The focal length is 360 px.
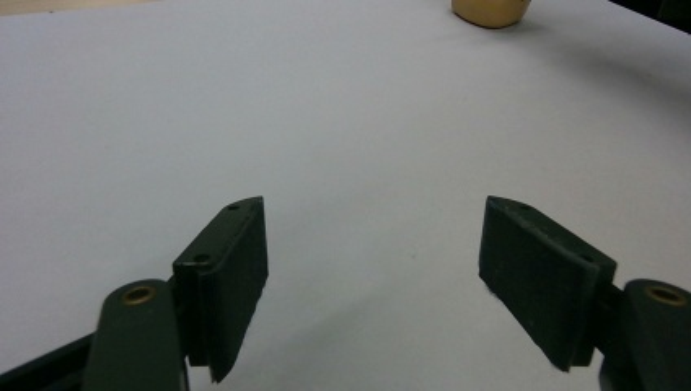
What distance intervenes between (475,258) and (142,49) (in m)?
0.27

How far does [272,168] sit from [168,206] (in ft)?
0.18

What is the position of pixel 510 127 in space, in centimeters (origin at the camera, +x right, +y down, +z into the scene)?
(11.7, -4.8, 24.9)

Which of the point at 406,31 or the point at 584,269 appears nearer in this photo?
the point at 584,269

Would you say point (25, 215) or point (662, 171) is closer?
point (25, 215)

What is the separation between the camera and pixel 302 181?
193 millimetres

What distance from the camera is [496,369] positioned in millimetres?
139

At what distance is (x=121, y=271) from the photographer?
14.8cm

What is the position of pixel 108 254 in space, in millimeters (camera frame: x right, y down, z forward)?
(-103, 26, 152)

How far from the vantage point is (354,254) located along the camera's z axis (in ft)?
0.55

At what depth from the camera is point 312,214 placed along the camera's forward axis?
7.06 inches

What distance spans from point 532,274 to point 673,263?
168 millimetres

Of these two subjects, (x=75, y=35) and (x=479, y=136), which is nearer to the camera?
(x=479, y=136)

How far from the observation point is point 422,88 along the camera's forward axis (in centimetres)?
27.0

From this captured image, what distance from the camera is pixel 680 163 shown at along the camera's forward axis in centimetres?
24.4

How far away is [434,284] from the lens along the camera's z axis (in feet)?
0.53

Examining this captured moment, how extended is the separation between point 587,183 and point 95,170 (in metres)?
0.28
